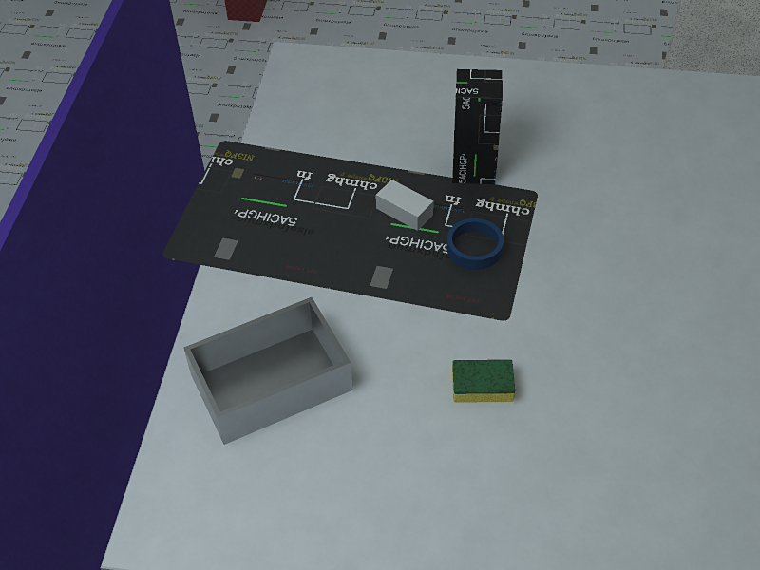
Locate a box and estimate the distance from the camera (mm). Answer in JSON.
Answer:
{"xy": [477, 125], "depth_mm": 1754}

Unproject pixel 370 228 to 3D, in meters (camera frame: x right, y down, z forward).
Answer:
(-0.015, -0.095, 1.795)

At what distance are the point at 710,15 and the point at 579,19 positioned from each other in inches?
26.48

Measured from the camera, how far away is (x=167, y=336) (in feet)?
7.525

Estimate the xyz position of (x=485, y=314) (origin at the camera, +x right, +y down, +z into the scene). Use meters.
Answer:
(0.166, 0.047, 1.672)

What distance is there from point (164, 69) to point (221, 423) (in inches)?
35.31

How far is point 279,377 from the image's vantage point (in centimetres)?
160.1

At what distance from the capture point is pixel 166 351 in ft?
7.534

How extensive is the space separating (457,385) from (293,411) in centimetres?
24.2

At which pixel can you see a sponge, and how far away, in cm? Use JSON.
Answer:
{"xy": [483, 381], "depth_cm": 155.8}

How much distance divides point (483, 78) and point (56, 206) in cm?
70.7

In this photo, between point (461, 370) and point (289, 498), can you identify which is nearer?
point (289, 498)

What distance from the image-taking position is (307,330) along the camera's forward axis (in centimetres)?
165.4

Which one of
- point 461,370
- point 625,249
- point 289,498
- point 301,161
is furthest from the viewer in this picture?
point 301,161

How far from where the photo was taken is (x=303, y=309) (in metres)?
1.613

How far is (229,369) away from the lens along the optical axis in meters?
1.613

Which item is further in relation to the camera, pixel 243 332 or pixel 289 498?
pixel 243 332

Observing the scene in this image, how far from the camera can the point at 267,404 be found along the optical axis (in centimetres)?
151.1

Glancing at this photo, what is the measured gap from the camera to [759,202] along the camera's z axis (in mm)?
1813
